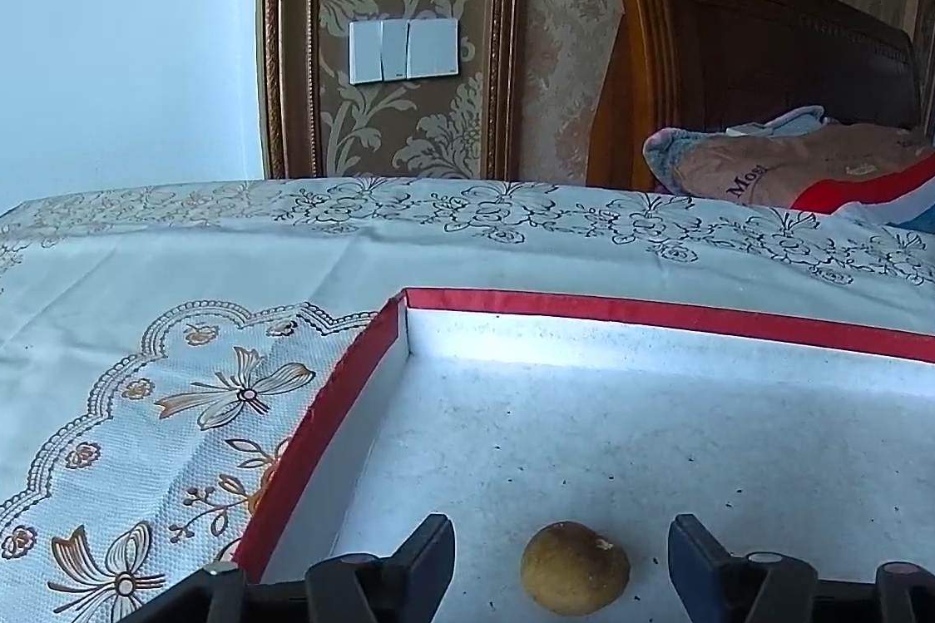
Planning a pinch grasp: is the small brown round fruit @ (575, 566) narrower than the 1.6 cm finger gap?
no

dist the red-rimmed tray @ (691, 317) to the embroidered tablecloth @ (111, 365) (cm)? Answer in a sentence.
The distance of the red-rimmed tray @ (691, 317) from the embroidered tablecloth @ (111, 365) is about 29.6 cm.

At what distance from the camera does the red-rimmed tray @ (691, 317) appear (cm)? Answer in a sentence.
Looking through the camera, the red-rimmed tray @ (691, 317) is about 28.1 cm away.

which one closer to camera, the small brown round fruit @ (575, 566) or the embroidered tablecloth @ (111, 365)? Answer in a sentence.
Of the small brown round fruit @ (575, 566) and the embroidered tablecloth @ (111, 365), the camera is closer to the small brown round fruit.

